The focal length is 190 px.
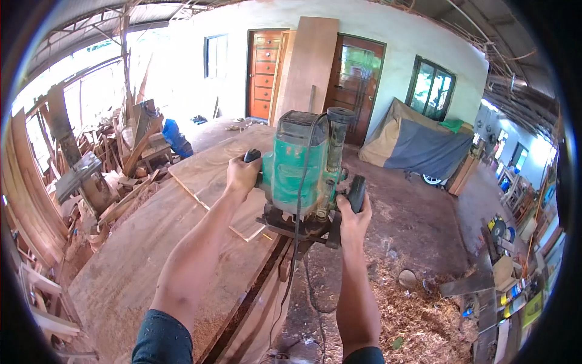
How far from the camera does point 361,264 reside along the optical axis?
1.102 ft

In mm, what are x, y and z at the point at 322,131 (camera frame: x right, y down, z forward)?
(56, -84, 284)

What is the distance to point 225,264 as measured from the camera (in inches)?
29.77

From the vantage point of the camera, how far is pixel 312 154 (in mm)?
296

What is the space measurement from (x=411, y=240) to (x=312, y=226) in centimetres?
214.8

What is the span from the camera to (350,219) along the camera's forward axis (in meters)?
0.34

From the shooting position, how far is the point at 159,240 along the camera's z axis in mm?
790

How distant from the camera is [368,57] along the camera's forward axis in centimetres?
257.0

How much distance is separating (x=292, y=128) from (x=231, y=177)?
18.1 centimetres

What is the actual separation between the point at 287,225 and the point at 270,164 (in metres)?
0.14

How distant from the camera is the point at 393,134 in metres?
2.49

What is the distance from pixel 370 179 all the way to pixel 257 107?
10.073 feet

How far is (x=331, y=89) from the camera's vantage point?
2836 mm

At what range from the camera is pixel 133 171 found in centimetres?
198.9

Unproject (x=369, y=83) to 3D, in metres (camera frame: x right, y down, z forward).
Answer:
(1.486, -1.804, 2.730)

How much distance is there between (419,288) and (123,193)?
3.60m

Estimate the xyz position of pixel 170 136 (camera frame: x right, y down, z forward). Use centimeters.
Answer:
(-160.7, -66.8, 214.8)
